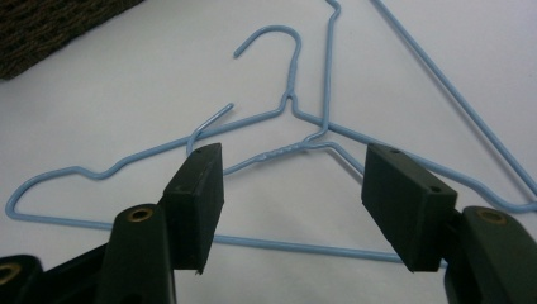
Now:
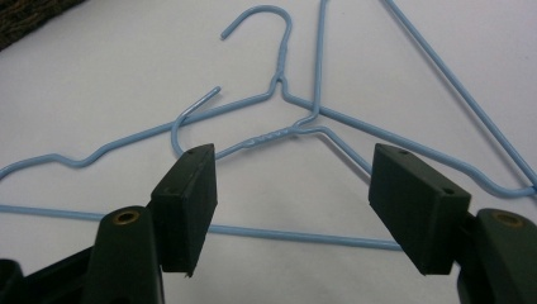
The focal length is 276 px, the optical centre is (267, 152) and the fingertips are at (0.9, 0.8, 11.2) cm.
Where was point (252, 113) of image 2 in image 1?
[264, 129]
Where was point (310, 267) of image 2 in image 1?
[319, 278]
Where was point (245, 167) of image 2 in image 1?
[257, 181]
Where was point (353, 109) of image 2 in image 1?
[361, 125]
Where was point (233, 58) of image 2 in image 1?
[245, 76]
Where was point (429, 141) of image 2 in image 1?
[437, 157]
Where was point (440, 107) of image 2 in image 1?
[445, 123]
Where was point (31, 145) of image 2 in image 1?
[54, 157]
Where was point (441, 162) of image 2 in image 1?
[447, 177]
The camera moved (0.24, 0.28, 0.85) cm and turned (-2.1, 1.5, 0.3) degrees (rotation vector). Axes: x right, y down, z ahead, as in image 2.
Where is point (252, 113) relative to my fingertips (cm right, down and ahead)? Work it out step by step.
In image 1: (264, 129)
Lens distortion: small
Without the rotation = (264, 129) rotated by (2.1, -1.5, -0.3) degrees = (257, 119)
Disparity in y = 119 - 113 = 6 px, too small to triangulate
Depth ≈ 19.9 cm
Right of the camera = (x - centre x) * depth / focal length = (252 - 267) * 19.9 / 276 = -1.1 cm
Down from the camera = (y - centre y) * depth / focal length = (113 - 152) * 19.9 / 276 = -2.8 cm
From the fingertips = (right, down, depth) - fingertips = (-1.1, -2.8, 19.9) - (0.9, 0.8, 11.2) = (-2.0, -3.6, 8.7) cm
Between the fingers? no
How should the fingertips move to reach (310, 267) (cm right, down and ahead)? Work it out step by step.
In image 1: (319, 278)
Lens distortion: small
Without the rotation = (319, 278) rotated by (2.1, -1.5, -0.3) degrees = (311, 265)
Disparity in y = 265 - 267 = -2 px, too small to triangulate
Depth ≈ 15.1 cm
Right of the camera = (x - centre x) * depth / focal length = (310 - 267) * 15.1 / 276 = 2.4 cm
Down from the camera = (y - centre y) * depth / focal length = (267 - 152) * 15.1 / 276 = 6.3 cm
From the fingertips = (right, down, depth) - fingertips = (2.4, 6.3, 15.1) - (0.9, 0.8, 11.2) = (1.5, 5.5, 3.9) cm
Between the fingers? no
